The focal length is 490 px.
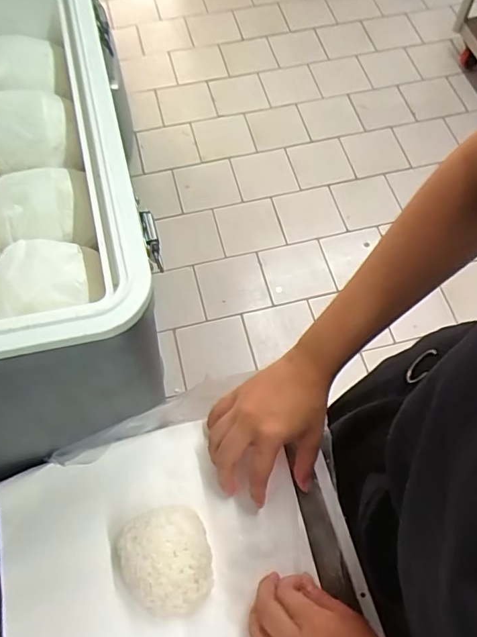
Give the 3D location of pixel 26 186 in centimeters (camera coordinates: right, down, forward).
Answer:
(-15.4, -9.6, 36.2)

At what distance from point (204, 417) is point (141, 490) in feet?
0.295

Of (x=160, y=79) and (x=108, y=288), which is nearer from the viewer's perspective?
(x=108, y=288)

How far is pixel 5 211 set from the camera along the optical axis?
0.359m

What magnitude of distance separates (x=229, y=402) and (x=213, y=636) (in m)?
0.199

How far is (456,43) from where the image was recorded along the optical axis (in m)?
2.011

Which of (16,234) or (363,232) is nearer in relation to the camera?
(16,234)

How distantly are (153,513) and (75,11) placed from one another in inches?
15.61

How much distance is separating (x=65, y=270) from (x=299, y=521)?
306mm

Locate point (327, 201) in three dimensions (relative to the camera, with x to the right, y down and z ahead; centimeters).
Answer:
(30.9, -40.8, 171.5)

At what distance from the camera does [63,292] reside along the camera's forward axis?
0.318m

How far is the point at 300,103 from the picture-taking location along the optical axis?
1.906 metres

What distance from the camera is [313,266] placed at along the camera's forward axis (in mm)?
1548

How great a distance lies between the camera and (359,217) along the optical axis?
5.727 ft

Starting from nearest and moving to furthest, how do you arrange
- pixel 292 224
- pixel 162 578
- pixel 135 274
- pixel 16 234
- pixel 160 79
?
pixel 135 274 → pixel 16 234 → pixel 162 578 → pixel 292 224 → pixel 160 79

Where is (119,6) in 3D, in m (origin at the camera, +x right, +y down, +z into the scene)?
(-0.592, -1.548, 2.486)

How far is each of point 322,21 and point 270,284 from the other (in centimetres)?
135.3

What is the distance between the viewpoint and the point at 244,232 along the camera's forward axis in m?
1.668

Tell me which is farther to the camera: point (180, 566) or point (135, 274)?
point (180, 566)

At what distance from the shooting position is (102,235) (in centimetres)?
30.9

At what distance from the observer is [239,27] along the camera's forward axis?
2089 mm

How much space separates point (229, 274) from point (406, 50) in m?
1.296

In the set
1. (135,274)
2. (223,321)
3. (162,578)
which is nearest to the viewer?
(135,274)
